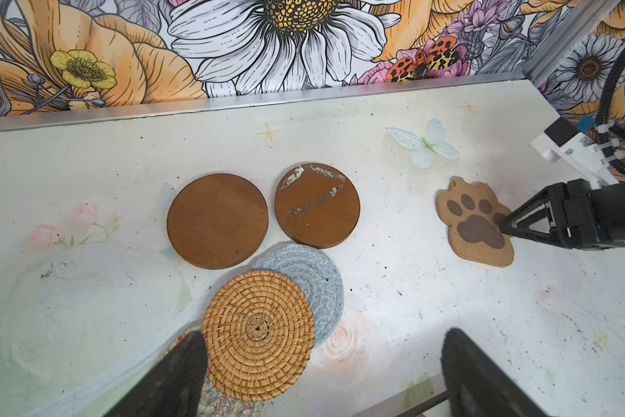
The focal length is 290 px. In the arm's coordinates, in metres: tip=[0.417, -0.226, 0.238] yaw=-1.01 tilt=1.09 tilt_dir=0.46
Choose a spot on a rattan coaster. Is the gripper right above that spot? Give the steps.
Rattan coaster: at (258, 334)
Spot straight below the gripper: (282, 384)
Gap right in the picture ≈ -0.026 m
Gap up in the picture ≈ 0.039 m
Picture right, in the arm's axes = (cos(yaw), sin(yaw)) = (cos(-1.01), sin(-1.01)) = (0.532, -0.847)
Picture up, in the arm's axes = (-sin(yaw), cos(yaw)) = (0.847, 0.532)
Move = gap right × picture right + gap up × picture up = -0.026 × (0.532, -0.847) + 0.039 × (0.847, 0.532) = (0.019, 0.043) m
Goal = tip + move = (0.417, -0.226) + (0.019, 0.043) = (0.436, -0.183) m
Distance to move = √(0.019² + 0.043²) = 0.047 m
Lined up (within 0.02 m)? 0.047 ≥ 0.02, so no
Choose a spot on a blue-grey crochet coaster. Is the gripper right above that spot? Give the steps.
Blue-grey crochet coaster: at (317, 273)
Spot straight below the gripper: (282, 384)
Gap right in the picture ≈ 0.031 m
Gap up in the picture ≈ 0.099 m
Picture right, in the arm's axes = (cos(yaw), sin(yaw)) = (cos(-1.01), sin(-1.01)) = (0.532, -0.847)
Picture up, in the arm's axes = (-sin(yaw), cos(yaw)) = (0.847, 0.532)
Move = gap right × picture right + gap up × picture up = 0.031 × (0.532, -0.847) + 0.099 × (0.847, 0.532) = (0.100, 0.026) m
Goal = tip + move = (0.417, -0.226) + (0.100, 0.026) = (0.517, -0.200) m
Distance to move = √(0.100² + 0.026²) = 0.103 m
Lined up (within 0.02 m)? 0.103 ≥ 0.02, so no
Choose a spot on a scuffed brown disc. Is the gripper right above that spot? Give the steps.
Scuffed brown disc: at (317, 204)
Spot straight below the gripper: (282, 384)
Gap right in the picture ≈ 0.030 m
Gap up in the picture ≈ 0.179 m
Picture right, in the arm's axes = (cos(yaw), sin(yaw)) = (cos(-1.01), sin(-1.01)) = (0.532, -0.847)
Picture up, in the arm's axes = (-sin(yaw), cos(yaw)) = (0.847, 0.532)
Move = gap right × picture right + gap up × picture up = 0.030 × (0.532, -0.847) + 0.179 × (0.847, 0.532) = (0.168, 0.070) m
Goal = tip + move = (0.417, -0.226) + (0.168, 0.070) = (0.585, -0.156) m
Distance to move = √(0.168² + 0.070²) = 0.182 m
Lined up (within 0.02 m)? 0.182 ≥ 0.02, so no
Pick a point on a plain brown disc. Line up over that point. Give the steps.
Plain brown disc: at (217, 220)
Spot straight below the gripper: (282, 384)
Gap right in the picture ≈ -0.085 m
Gap up in the picture ≈ 0.149 m
Picture right, in the arm's axes = (cos(yaw), sin(yaw)) = (cos(-1.01), sin(-1.01)) = (0.532, -0.847)
Picture up, in the arm's axes = (-sin(yaw), cos(yaw)) = (0.847, 0.532)
Move = gap right × picture right + gap up × picture up = -0.085 × (0.532, -0.847) + 0.149 × (0.847, 0.532) = (0.081, 0.151) m
Goal = tip + move = (0.417, -0.226) + (0.081, 0.151) = (0.498, -0.075) m
Distance to move = √(0.081² + 0.151²) = 0.171 m
Lined up before the move (within 0.02 m)? 0.171 ≥ 0.02, so no
